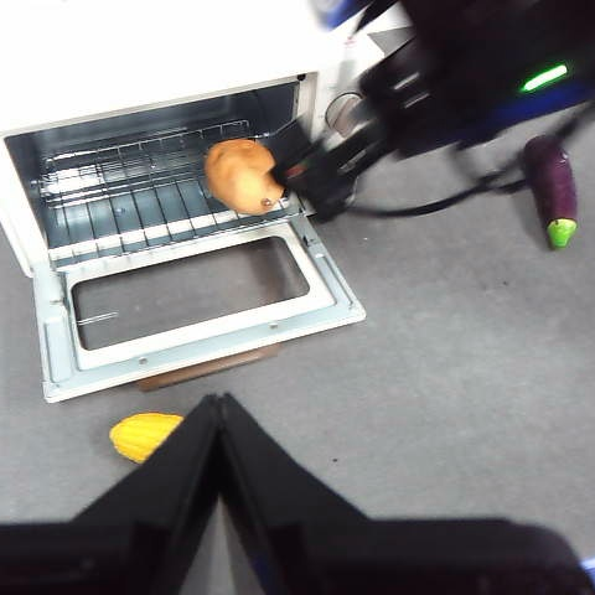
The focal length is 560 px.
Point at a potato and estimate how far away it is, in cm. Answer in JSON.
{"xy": [239, 164], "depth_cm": 49.3}
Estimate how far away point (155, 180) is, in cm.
64.3
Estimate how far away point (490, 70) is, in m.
0.301
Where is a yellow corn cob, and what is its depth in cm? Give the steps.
Pixel: (140, 433)
Endpoints: (119, 453), (159, 413)
Apparent size = sqrt((159 - 119)^2 + (453 - 413)^2) = 57 px
Actual size: about 4.5 cm
Distance = focal length * actual size / apparent size = 560 * 4.5 / 57 = 44.2 cm
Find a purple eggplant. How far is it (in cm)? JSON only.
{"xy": [546, 160], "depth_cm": 63.7}
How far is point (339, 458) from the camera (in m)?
0.474
